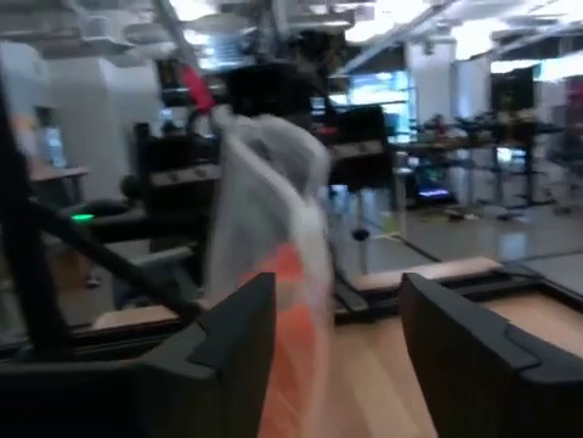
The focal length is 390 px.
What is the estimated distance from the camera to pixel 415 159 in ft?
16.345

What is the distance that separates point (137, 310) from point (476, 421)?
2.338 feet

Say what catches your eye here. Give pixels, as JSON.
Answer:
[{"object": "bandage", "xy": [287, 319]}, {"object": "clear bag", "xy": [260, 208]}]

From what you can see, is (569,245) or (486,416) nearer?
(486,416)

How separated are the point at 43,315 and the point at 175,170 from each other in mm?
373

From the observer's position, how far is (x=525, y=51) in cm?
468.6

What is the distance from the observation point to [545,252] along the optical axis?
2.995m

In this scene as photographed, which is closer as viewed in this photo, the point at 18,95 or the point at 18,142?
the point at 18,142

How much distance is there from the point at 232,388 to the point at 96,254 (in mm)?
521

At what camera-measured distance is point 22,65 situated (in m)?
4.540

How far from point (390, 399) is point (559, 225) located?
13.173 feet

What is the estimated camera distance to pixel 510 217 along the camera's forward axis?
4063mm

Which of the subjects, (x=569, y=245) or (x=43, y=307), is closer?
(x=43, y=307)

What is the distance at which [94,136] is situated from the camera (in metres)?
4.886

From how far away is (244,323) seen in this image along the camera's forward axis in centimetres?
7.3

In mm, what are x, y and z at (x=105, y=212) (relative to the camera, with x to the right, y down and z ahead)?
(-454, -16, 966)

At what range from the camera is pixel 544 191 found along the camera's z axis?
169.77 inches

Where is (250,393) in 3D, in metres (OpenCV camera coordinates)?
(-0.008, 0.034, 0.077)
